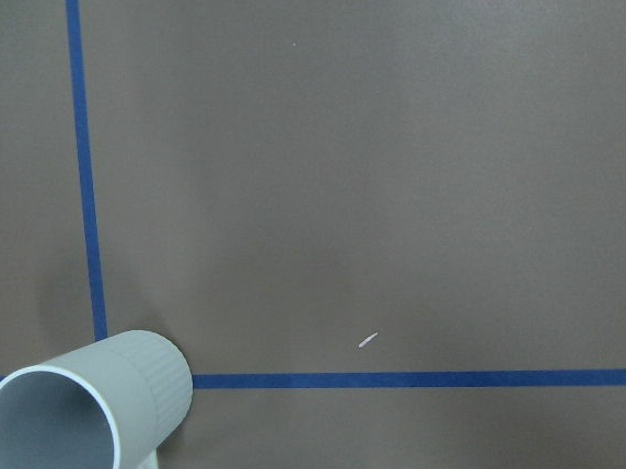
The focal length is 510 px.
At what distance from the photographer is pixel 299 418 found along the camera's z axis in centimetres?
33.7

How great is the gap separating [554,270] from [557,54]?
12.9 centimetres

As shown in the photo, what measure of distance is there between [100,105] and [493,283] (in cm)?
29.0

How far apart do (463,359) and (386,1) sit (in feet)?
0.750

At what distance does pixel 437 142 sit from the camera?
31.2cm

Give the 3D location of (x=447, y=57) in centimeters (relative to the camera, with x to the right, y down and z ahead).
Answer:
(8.2, -10.9, 30.9)

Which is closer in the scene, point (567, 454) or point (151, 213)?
point (567, 454)

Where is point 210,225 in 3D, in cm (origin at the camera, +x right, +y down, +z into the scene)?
(-6.9, -0.6, 34.3)

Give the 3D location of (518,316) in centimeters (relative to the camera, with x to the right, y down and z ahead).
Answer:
(12.5, 5.0, 30.8)

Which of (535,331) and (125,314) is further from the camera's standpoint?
(125,314)

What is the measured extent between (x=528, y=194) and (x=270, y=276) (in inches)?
6.66

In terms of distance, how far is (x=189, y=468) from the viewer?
35.4cm

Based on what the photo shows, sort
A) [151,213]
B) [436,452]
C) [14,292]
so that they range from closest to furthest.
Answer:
[436,452], [151,213], [14,292]

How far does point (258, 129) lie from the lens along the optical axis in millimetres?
333

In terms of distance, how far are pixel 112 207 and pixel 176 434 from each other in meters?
0.165

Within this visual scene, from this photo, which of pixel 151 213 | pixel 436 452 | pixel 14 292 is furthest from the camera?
pixel 14 292

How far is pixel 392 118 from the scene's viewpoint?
31.7 centimetres

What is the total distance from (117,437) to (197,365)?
0.097 m

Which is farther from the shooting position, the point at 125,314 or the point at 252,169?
the point at 125,314

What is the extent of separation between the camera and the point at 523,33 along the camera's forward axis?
29.9 cm

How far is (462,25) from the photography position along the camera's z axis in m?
0.306

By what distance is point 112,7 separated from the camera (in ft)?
1.147

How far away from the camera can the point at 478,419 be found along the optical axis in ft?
1.035
